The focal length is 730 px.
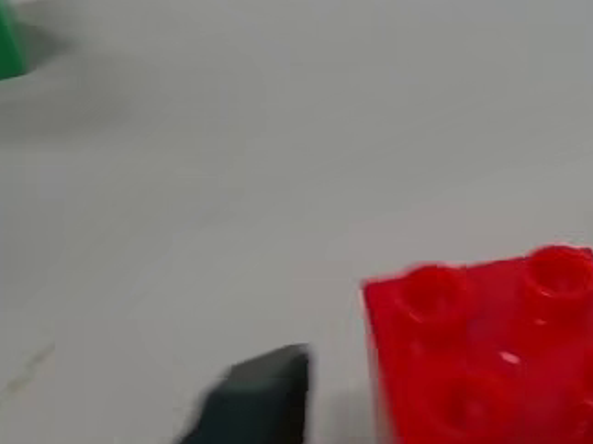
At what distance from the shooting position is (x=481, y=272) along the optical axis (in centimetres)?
9.0

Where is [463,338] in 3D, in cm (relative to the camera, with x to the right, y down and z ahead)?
(2.0, 1.4, 8.3)

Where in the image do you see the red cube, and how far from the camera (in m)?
(524, 421), 0.074 m

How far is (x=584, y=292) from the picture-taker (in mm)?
80

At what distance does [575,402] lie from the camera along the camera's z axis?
7.2 centimetres

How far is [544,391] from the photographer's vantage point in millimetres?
76

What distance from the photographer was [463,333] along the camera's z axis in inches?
3.24

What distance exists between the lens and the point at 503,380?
0.08 meters

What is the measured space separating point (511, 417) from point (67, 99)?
0.15 metres

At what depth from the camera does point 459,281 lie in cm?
8.5

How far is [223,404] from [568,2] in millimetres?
174

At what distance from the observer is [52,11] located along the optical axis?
0.733ft

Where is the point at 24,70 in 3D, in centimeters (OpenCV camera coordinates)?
(-6.8, -3.8, 19.8)

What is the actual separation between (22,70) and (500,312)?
0.15m
